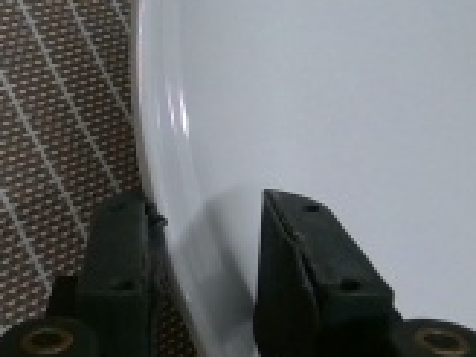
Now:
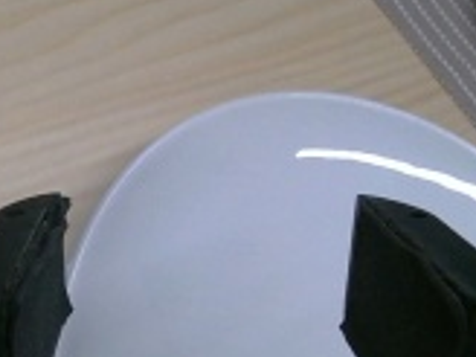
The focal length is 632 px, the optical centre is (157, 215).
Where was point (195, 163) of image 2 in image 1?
out of view
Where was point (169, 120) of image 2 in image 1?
out of view
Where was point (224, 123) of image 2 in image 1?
out of view
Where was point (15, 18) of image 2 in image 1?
out of view
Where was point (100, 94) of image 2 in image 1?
out of view
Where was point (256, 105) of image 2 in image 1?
out of view
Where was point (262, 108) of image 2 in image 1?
out of view
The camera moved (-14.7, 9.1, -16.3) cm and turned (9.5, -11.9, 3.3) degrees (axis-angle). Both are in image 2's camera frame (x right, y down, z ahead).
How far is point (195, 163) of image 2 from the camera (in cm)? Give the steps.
In image 1: out of view, so can't triangulate
Depth ≈ 18.8 cm
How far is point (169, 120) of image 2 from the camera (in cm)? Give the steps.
In image 1: out of view, so can't triangulate
Depth ≈ 21.7 cm
